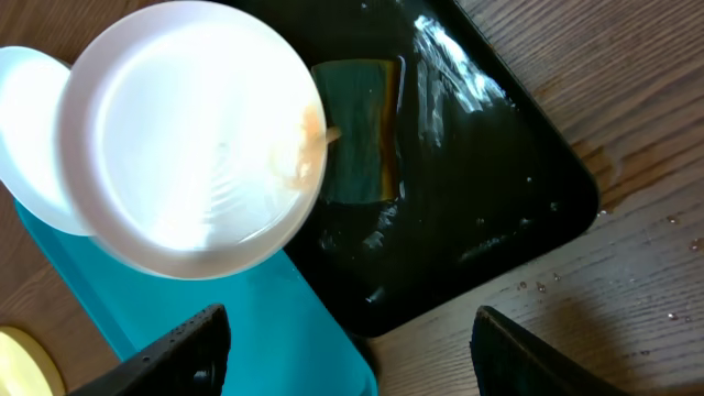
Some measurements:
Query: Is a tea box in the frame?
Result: nope
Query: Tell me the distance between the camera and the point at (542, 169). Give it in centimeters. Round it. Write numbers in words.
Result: twenty-two centimetres
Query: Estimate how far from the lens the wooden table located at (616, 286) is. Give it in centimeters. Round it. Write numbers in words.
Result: twenty-two centimetres
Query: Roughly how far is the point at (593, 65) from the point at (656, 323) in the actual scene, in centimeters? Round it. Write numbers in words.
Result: sixteen centimetres
